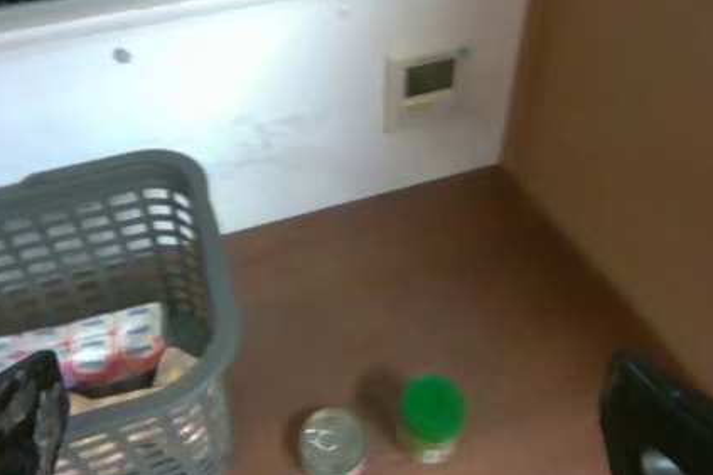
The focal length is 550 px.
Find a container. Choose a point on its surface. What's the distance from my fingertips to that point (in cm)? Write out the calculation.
Where the fingertips would meet: pixel (336, 379), depth ≈ 9.5 cm
Container: pixel (434, 401), depth ≈ 57.4 cm
Ahead = object depth − fingertip depth = 57.4 − 9.5 = 47.9 cm
Right of the fingertips ≈ 10.2 cm
Down from the fingertips ≈ 20.1 cm
Total distance = √(ahead² + right² + down²) = √(47.9² + 10.2² + 20.1²) = 52.9 cm
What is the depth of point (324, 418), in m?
0.613
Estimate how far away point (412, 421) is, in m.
0.563
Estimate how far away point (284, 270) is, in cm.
81.5
